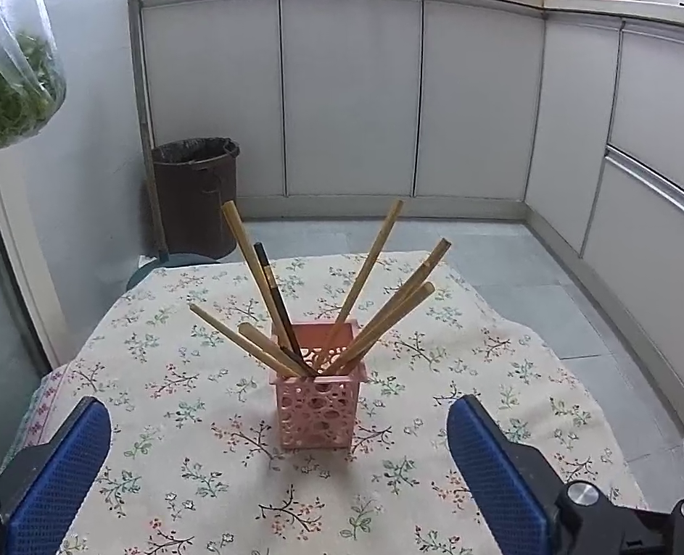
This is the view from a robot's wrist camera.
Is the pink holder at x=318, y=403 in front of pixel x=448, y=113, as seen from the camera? Yes.
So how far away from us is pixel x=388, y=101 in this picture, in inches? Around 48.8 in.
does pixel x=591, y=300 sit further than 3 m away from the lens No.
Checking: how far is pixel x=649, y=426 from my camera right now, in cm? It's about 72.6 cm away.
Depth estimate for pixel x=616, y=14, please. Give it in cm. Somewhere near 77.4 cm.
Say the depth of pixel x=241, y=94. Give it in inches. I'd estimate 46.7 in.
